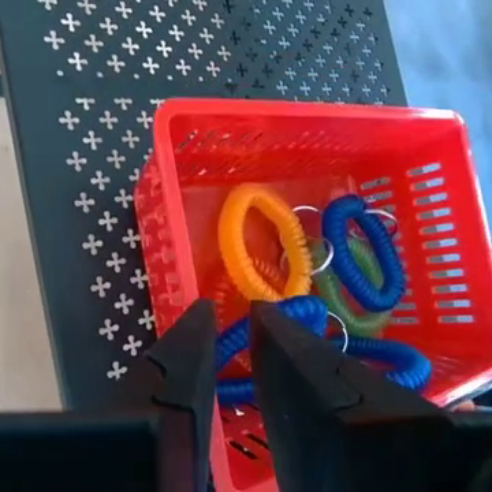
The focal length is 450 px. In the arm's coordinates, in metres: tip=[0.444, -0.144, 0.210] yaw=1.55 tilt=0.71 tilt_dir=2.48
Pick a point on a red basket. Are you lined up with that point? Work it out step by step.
Red basket: pixel (334, 260)
Spot straight below the gripper: (138, 324)
Offset right in the image: about 0.089 m
Offset up in the image: about 0.030 m
Image right, in the arm's axes = (cos(yaw), sin(yaw)) = (cos(1.55), sin(1.55)) = (0.021, 1.000)
Image up, in the arm's axes = (-sin(yaw), cos(yaw)) = (-1.000, 0.021)
Move = offset right * image right + offset up * image up = 0.089 * (0.021, 1.000) + 0.030 * (-1.000, 0.021) = (-0.028, 0.090) m
Goal = tip + move = (0.444, -0.144) + (-0.028, 0.090) = (0.416, -0.054) m
Length of the move = sqrt((-0.028)^2 + 0.090^2) = 0.094 m
Lined up (within 0.02 m)? 0.094 >= 0.02, so no
